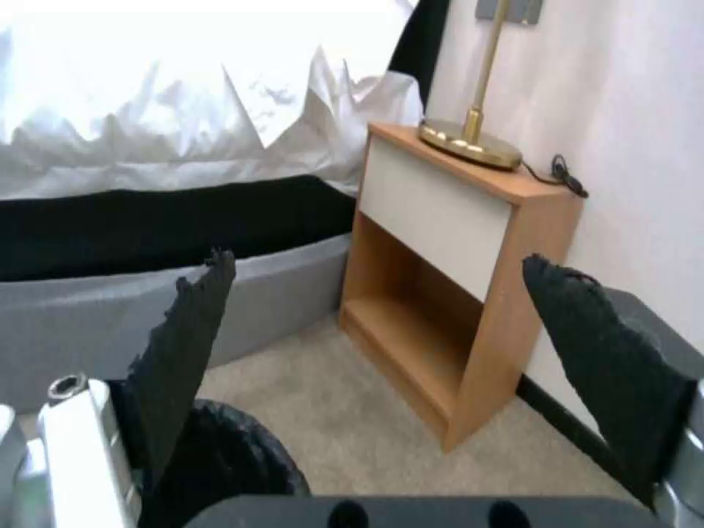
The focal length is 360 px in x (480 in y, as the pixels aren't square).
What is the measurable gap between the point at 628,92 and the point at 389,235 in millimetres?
574

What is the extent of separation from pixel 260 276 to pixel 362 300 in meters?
0.33

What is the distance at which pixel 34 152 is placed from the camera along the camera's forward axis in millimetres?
492

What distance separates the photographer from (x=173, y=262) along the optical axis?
2.258 ft

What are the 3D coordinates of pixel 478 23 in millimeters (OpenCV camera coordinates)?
(341, -490, 961)

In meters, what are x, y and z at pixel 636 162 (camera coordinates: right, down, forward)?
(0.589, -0.159, 0.733)

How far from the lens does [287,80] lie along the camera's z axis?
2.048ft

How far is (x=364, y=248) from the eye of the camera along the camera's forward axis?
3.114ft

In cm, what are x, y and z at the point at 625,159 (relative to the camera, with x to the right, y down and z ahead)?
(57.5, -16.6, 74.7)

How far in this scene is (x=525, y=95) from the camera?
89.1 centimetres

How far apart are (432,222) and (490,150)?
6.38 inches

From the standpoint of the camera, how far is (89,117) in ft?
1.70

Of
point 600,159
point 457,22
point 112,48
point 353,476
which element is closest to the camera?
point 112,48

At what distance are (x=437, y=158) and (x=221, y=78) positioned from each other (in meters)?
0.41

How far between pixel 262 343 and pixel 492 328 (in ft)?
1.70

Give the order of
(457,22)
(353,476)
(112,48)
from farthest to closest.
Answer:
(457,22)
(353,476)
(112,48)

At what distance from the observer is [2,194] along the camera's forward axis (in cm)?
49.7

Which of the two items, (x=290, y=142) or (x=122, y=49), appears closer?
(x=122, y=49)

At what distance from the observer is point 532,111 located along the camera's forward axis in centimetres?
88.2

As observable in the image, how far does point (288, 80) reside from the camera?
2.048 feet

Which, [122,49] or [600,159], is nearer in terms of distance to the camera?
[122,49]

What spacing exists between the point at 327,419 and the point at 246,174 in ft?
1.37
